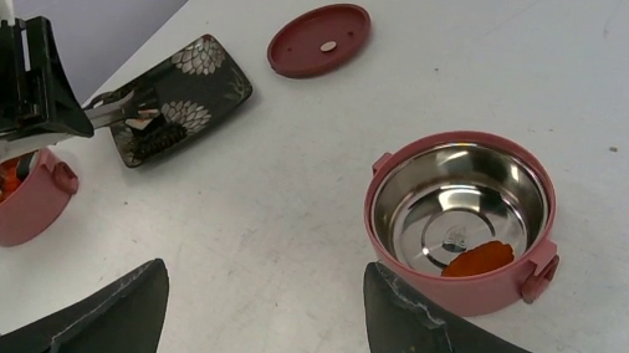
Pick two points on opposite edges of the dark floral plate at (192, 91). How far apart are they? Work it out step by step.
True size ≈ 19.5 cm
Edges: (113, 135), (237, 65)
Size in pixels = sqrt((237 - 113)^2 + (135 - 65)^2) = 142 px
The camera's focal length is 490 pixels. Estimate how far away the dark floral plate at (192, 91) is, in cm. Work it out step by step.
Depth = focal length * true size / size in pixels = 490 * 19.5 / 142 = 67.3 cm
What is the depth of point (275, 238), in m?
0.507
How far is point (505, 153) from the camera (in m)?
0.401
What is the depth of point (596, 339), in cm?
35.5
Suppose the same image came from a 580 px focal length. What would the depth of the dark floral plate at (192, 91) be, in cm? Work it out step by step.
Depth = focal length * true size / size in pixels = 580 * 19.5 / 142 = 79.6 cm
